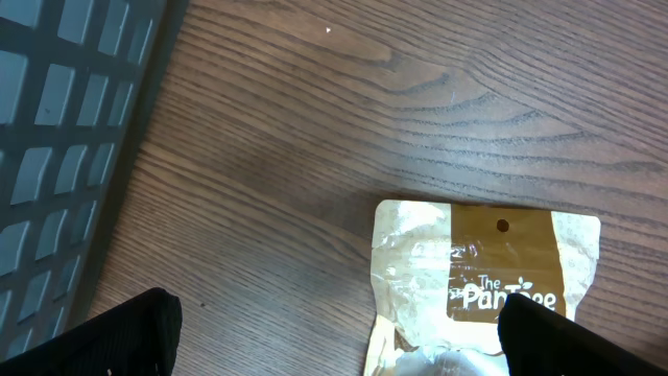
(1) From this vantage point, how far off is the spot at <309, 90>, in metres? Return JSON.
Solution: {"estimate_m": 0.229}
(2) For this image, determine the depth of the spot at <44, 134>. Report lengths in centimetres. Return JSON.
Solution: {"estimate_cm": 14.4}
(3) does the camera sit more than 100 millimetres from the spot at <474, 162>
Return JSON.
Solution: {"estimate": true}
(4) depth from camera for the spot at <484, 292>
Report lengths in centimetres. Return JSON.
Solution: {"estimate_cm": 19.0}
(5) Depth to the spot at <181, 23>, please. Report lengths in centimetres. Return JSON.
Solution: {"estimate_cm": 23.0}
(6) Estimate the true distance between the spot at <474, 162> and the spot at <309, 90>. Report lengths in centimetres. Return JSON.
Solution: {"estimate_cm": 12.0}
